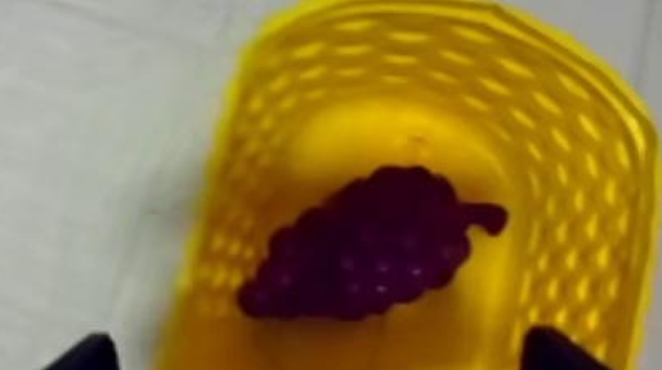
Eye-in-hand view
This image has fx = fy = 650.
Operator: please estimate depth for point [574, 272]
Tell me briefly.
Robot: That's 275 millimetres.
Operator: I'm trying to tell which is farther from the camera, point [205, 71] or the yellow basket at [434, 17]. Tell me briefly.
Robot: Point [205, 71], by depth.
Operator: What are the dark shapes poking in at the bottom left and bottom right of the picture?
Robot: gripper fingers
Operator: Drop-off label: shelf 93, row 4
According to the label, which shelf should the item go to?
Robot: shelf 93
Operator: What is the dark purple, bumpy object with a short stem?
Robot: a bunch of grapes, likely a toy
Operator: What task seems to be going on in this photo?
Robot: picking up or placing fruit
